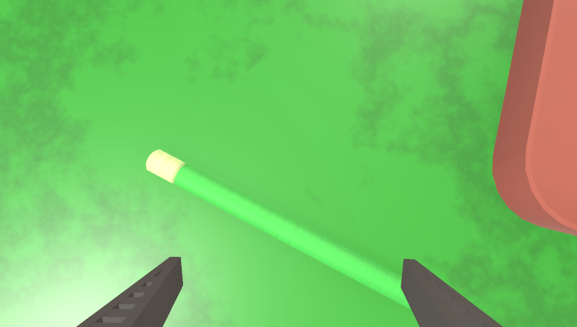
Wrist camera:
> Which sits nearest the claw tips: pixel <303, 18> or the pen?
the pen
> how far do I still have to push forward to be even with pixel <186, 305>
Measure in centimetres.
1.1 centimeters
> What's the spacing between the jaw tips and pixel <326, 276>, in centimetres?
2.5 centimeters
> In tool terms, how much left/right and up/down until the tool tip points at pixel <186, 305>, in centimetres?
4.5 centimeters to the left, 2.3 centimeters down
